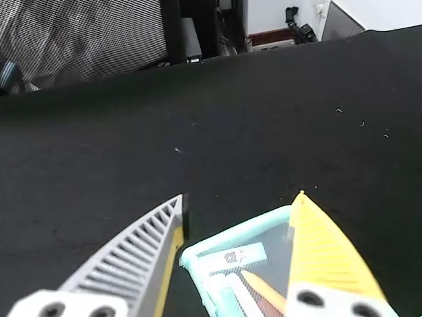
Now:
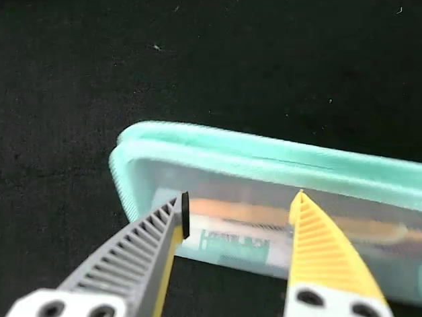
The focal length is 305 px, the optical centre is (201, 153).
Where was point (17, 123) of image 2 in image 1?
[60, 206]
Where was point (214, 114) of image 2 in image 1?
[221, 199]
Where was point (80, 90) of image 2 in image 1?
[115, 181]
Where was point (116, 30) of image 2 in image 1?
[147, 138]
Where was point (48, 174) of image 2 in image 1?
[80, 247]
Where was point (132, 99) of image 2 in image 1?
[156, 187]
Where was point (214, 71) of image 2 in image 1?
[222, 167]
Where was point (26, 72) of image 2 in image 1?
[74, 167]
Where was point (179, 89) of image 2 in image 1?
[193, 180]
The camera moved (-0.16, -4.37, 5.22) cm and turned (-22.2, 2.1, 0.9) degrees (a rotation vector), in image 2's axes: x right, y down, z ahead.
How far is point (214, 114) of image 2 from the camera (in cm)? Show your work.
In image 1: (221, 199)
Lens distortion: small
Corrected for the turn = (221, 199) rotated by (22.2, -2.1, -0.9) degrees = (210, 79)
Disparity in y = 79 − 114 = -35 px
Pixels from centre = 79 − 153 = -74 px
Depth = (focal length × move down − pixels from centre × move ahead) ÷ disparity = (305 × (-4.37) − (-74) × 5.22) ÷ (-35) = (-1332.85 − (-386.28)) ÷ (-35) = -946.57 ÷ (-35) = 27.0 cm
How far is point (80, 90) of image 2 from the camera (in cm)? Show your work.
In image 1: (115, 181)
Lens distortion: small
Corrected for the turn = (115, 181) rotated by (22.2, -2.1, -0.9) degrees = (98, 61)
Disparity in y = 61 − 90 = -29 px
Pixels from centre = 61 − 153 = -92 px
Depth = (focal length × move down − pixels from centre × move ahead) ÷ disparity = (305 × (-4.37) − (-92) × 5.22) ÷ (-29) = (-1332.85 − (-480.24)) ÷ (-29) = -852.61 ÷ (-29) = 29.4 cm
